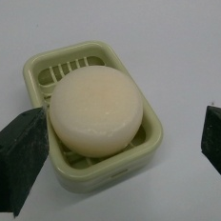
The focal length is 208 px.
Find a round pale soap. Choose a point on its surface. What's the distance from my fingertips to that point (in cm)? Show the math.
Where the fingertips would meet: pixel (121, 120), depth ≈ 11.4 cm
Round pale soap: pixel (95, 110), depth ≈ 14.0 cm
Forward = object depth - fingertip depth = 14.0 - 11.4 = 2.6 cm
Right of the fingertips ≈ -1.5 cm
Down from the fingertips ≈ -0.5 cm
Straight-line distance = √(forward² + right² + down²) = √(2.6² + (-1.5)² + (-0.5)²) = 3.0 cm
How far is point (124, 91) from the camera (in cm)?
15.0
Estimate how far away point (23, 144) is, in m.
0.073
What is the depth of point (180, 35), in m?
0.263
